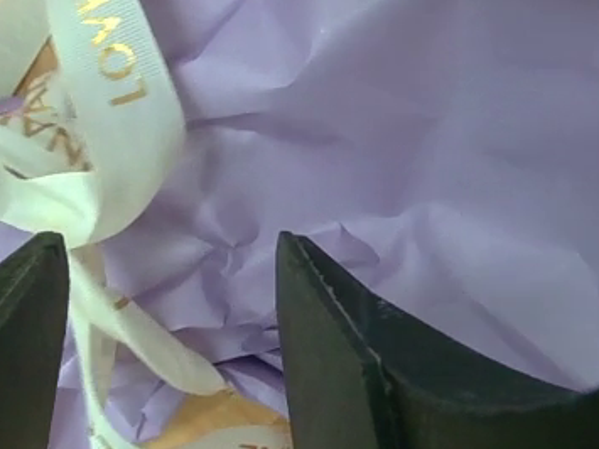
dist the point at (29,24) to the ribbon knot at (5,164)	10.2 cm
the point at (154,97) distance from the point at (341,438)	10.0 cm
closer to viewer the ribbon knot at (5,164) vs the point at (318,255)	the point at (318,255)
